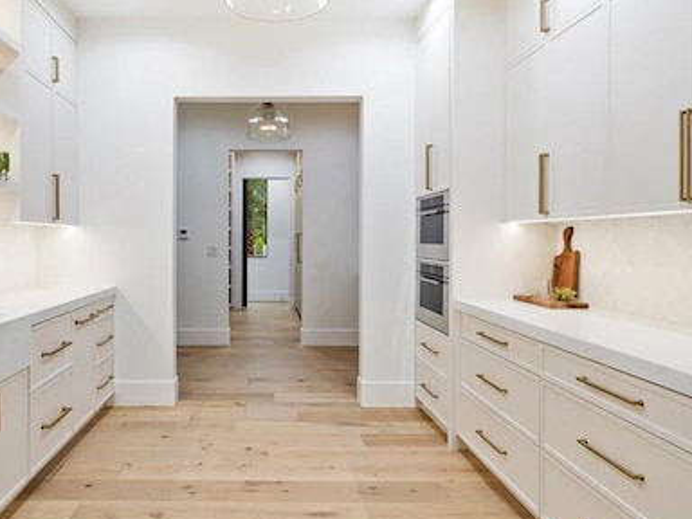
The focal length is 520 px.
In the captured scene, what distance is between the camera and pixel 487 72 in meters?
3.22

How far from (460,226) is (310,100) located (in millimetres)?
1475

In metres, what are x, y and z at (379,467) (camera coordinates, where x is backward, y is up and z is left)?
(-2.91, -1.12, -0.15)

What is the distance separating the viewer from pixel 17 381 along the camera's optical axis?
211cm

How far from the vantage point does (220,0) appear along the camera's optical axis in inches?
131

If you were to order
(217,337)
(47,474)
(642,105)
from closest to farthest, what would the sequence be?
(642,105)
(47,474)
(217,337)

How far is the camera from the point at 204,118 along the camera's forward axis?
5.80 m

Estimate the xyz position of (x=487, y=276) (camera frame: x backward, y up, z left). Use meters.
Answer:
(-3.28, -0.09, -0.81)

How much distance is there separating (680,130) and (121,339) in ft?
11.1

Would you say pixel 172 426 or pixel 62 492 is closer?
pixel 62 492

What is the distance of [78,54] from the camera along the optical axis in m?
3.45

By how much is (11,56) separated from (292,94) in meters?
1.85

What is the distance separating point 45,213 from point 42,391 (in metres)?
1.15

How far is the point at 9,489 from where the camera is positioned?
206 centimetres

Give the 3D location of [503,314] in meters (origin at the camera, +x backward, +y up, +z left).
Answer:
(-2.58, -0.25, -0.71)

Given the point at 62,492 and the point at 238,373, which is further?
the point at 238,373

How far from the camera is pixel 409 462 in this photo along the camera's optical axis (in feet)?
9.89

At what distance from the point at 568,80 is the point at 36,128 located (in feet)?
9.35

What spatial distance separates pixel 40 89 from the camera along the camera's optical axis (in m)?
2.83

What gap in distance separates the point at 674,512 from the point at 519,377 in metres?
0.88

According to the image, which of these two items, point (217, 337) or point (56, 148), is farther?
point (217, 337)

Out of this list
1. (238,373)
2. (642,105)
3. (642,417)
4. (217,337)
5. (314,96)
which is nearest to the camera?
(642,417)

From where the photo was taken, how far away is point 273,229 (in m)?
10.2
